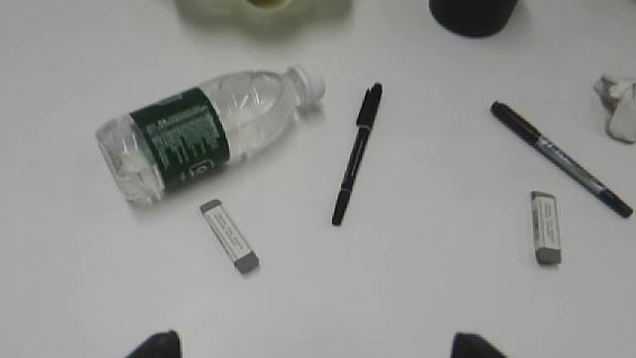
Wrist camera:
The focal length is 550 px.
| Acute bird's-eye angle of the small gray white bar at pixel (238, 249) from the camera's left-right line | 56° |
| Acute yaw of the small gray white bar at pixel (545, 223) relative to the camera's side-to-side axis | 83° |
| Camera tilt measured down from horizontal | 57° |
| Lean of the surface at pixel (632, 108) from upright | 67° |
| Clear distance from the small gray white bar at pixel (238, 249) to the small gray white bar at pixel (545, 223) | 20.6 cm |
